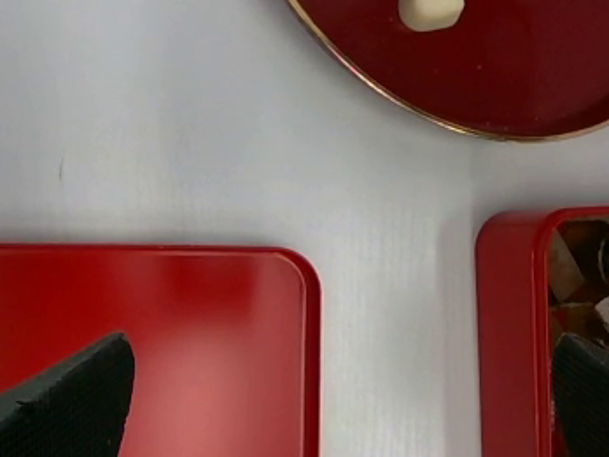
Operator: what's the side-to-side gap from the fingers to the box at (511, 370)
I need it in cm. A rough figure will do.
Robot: right: 8
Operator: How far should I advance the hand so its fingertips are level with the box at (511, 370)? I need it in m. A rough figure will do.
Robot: 0.10
